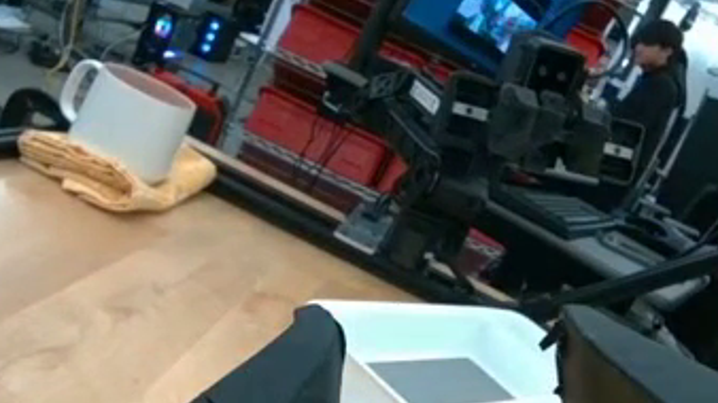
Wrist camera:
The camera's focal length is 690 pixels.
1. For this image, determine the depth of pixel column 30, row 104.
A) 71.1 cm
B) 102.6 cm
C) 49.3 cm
A
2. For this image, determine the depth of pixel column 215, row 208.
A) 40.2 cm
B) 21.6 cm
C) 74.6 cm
C
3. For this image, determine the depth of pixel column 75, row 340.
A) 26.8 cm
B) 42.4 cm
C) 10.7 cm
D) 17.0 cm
B
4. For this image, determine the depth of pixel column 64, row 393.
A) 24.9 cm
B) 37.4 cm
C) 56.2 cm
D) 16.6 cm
B
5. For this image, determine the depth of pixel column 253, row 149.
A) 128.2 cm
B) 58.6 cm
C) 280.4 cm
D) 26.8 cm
C
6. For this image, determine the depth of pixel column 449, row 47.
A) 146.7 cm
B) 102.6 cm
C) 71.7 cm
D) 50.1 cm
A
